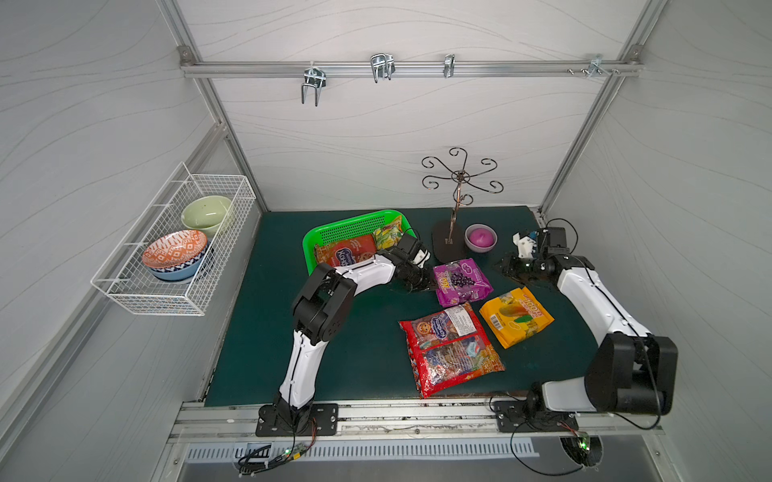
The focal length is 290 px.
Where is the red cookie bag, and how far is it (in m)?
(335, 253), 1.021 m
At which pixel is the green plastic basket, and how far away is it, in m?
(364, 225), 1.108 m
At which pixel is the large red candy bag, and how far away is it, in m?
(448, 348), 0.827 m
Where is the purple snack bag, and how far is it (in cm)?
(460, 282), 95.8 cm
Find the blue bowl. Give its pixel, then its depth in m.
(187, 269), 0.583 m
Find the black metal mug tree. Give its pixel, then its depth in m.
(449, 238), 1.099 m
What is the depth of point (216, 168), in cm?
95.3
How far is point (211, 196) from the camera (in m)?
0.742
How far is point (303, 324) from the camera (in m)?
0.563
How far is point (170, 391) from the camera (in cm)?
73.2
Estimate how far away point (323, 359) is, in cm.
63.5
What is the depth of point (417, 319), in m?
0.890
